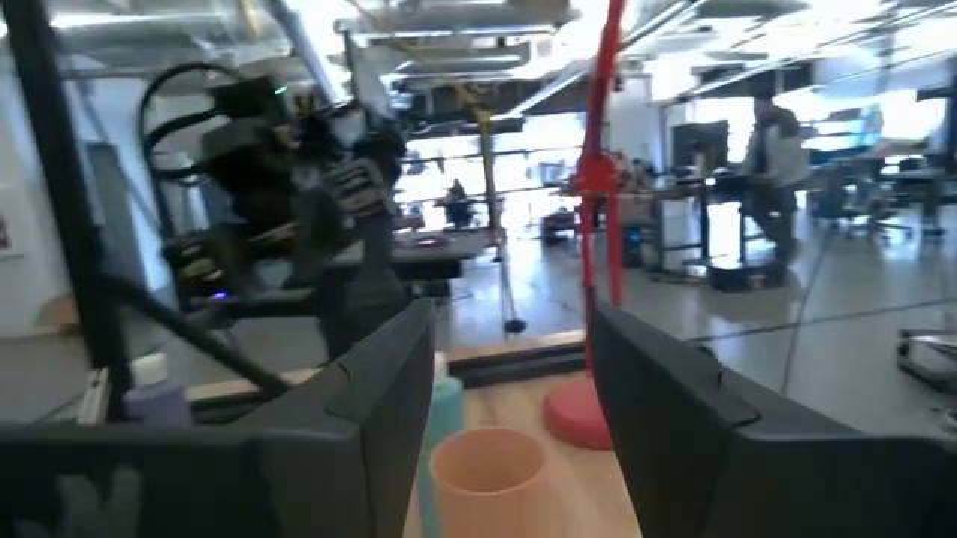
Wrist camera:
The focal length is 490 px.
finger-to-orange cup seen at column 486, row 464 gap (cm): 25
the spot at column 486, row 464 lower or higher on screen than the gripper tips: lower
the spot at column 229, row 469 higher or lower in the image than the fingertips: lower
